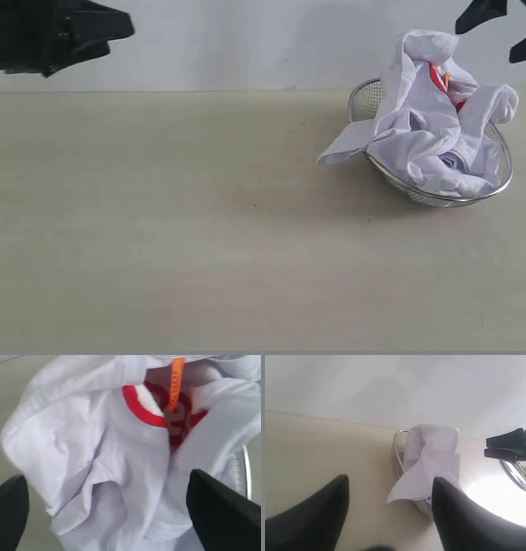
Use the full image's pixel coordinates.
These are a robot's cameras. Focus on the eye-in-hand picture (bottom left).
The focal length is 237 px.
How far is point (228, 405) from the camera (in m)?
0.191
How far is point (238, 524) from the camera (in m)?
0.078
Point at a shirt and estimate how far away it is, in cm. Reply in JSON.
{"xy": [92, 431], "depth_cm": 24.6}
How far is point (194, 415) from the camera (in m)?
0.232
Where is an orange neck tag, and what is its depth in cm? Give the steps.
Position in the image: (175, 382)
Opposite edges: (169, 412), (179, 358)
Span in pixels = sqrt((179 - 169)^2 + (412 - 358)^2) = 55 px
Actual span ≈ 5.5 cm
Distance from the camera = focal length * actual span / span in pixels = 237 * 5.5 / 55 = 23.7 cm
